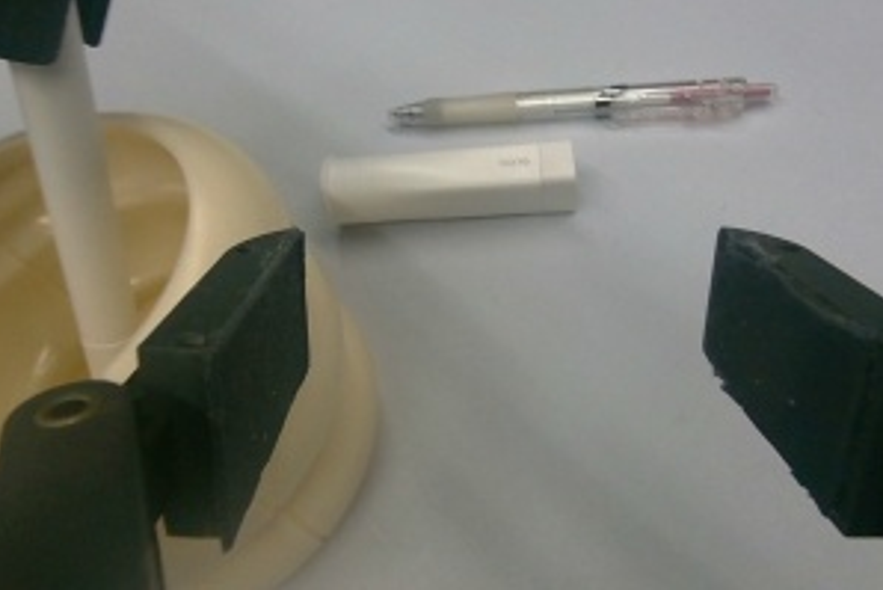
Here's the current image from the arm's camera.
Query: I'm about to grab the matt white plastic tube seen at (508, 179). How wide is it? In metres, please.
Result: 0.023 metres
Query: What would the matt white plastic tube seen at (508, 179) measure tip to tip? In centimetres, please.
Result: 8.6 centimetres
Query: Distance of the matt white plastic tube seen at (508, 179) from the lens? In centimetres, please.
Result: 21.8 centimetres
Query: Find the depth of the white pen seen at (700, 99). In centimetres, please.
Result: 24.0 centimetres
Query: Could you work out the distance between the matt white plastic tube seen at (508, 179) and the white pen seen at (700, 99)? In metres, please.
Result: 0.083 metres
